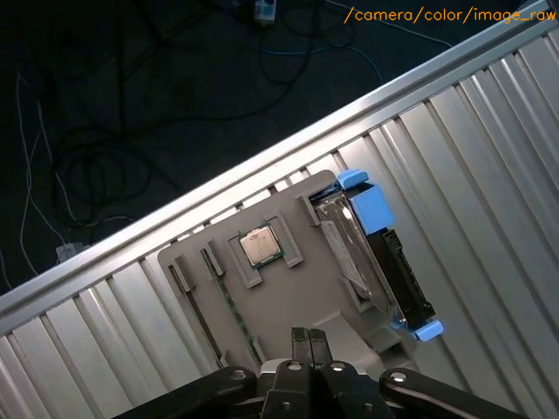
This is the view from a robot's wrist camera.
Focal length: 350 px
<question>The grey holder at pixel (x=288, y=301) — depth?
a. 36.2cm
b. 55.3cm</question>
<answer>a</answer>
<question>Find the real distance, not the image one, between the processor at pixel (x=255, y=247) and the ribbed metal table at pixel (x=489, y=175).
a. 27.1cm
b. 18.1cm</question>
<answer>a</answer>
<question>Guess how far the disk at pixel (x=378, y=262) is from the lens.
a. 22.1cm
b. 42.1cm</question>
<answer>a</answer>
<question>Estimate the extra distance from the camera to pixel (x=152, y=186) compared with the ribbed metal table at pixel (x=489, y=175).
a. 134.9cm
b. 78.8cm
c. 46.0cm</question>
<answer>b</answer>
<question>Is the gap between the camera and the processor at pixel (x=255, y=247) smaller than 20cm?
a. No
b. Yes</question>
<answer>a</answer>
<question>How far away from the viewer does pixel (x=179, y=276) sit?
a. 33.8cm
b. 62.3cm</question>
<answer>a</answer>
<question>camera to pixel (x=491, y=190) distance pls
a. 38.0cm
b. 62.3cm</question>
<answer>a</answer>
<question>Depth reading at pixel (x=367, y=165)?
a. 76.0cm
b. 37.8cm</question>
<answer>b</answer>
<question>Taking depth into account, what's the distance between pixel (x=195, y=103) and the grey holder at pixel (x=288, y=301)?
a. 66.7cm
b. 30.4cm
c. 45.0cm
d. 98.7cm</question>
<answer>d</answer>
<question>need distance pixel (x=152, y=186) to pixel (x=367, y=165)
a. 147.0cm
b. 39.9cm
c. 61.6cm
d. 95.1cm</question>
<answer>d</answer>
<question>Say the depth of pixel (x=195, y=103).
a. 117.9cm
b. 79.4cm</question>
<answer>a</answer>
